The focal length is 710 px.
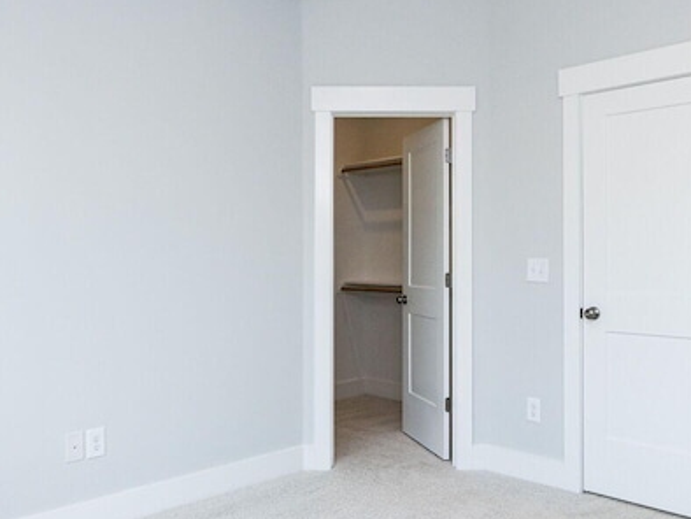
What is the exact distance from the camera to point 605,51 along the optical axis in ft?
10.7

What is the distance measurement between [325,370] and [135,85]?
67.8 inches

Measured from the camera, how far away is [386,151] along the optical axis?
5.57 m

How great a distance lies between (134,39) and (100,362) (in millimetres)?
1397

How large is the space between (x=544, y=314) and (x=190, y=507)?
6.30 ft

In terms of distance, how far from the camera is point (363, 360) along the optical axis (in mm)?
5777

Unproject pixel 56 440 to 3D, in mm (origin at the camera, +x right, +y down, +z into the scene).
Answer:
(-1157, 728, 2892)

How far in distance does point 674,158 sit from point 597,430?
1.32m

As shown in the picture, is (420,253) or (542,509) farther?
(420,253)

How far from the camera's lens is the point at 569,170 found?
3412mm

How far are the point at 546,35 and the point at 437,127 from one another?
29.8 inches

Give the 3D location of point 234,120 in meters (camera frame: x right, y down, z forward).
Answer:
(-0.55, -0.69, 3.48)

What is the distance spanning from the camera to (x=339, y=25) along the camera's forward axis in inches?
147

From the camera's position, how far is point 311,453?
378cm

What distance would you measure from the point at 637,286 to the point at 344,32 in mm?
1960

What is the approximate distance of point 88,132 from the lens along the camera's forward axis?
2.96 m

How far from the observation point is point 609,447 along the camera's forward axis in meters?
3.32

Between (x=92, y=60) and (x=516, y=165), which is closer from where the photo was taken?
(x=92, y=60)

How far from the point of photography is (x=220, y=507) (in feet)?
10.6

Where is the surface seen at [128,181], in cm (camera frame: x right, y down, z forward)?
(-94, -34, 309)
